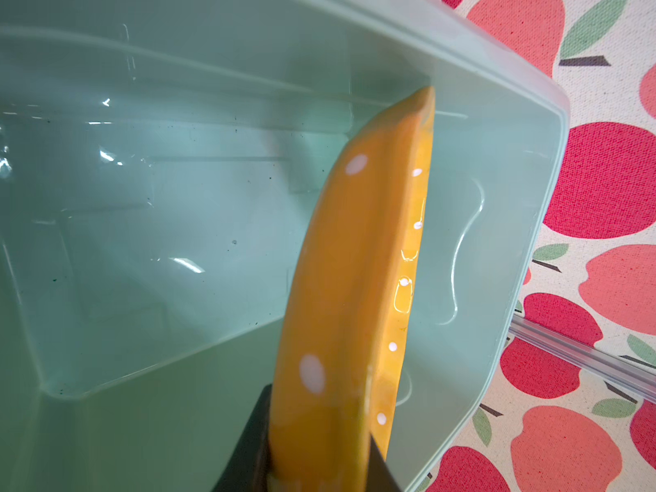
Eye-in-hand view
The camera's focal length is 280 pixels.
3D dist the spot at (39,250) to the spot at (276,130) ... 19.8 cm
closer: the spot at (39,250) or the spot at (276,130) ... The spot at (39,250)
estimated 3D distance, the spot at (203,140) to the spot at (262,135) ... 5.5 cm
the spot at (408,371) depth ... 27.9 cm
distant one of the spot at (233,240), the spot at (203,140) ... The spot at (233,240)
